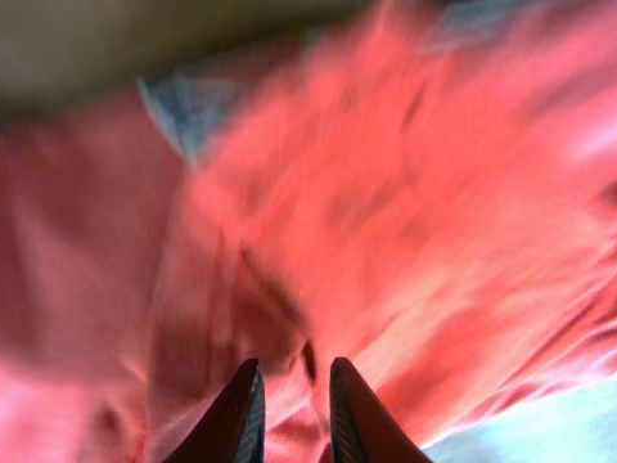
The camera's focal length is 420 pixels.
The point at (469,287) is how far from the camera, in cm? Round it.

17

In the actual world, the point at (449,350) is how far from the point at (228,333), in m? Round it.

0.09

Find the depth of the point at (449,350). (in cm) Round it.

18

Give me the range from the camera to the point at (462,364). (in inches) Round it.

7

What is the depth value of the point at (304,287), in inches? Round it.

6

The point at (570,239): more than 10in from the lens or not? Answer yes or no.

no

